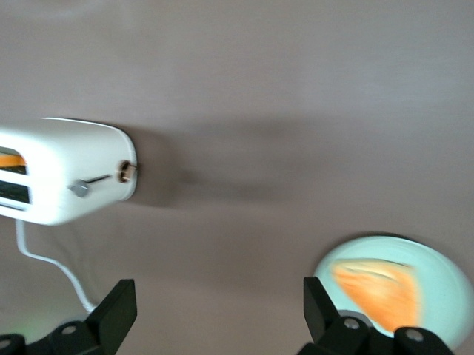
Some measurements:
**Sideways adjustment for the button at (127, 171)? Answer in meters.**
Left: 0.179 m.

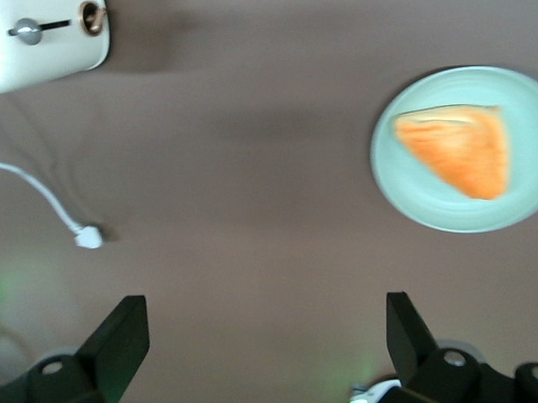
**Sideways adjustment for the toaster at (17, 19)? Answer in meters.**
Left: 0.250 m.

